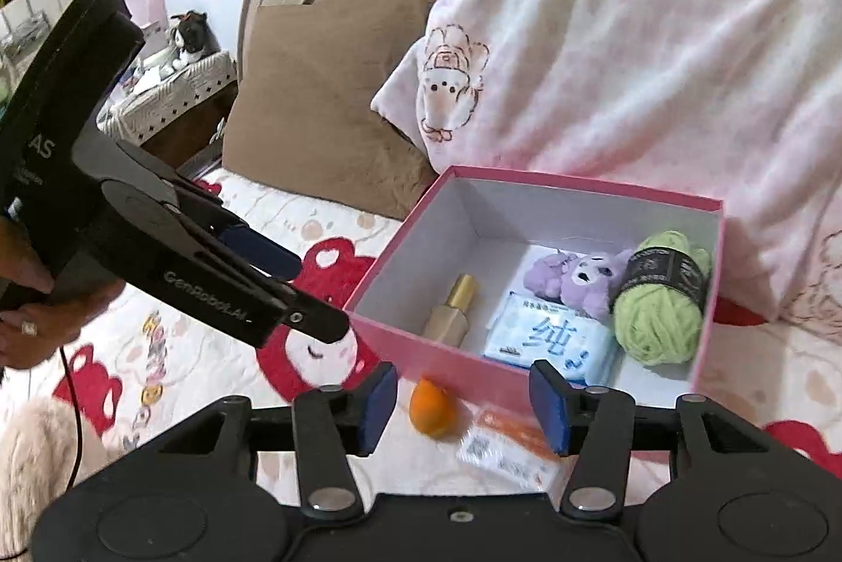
Should a planner that only sees the right half of the picture be able to grasp the plush seen at (593, 282)?
[A] no [B] yes
B
If the orange teardrop makeup sponge seen at (432, 411) and the plush seen at (593, 282) were packed in a box in reverse order from how the photo shows them, which side would the orange teardrop makeup sponge seen at (432, 411) be on, right or left?
[A] right [B] left
A
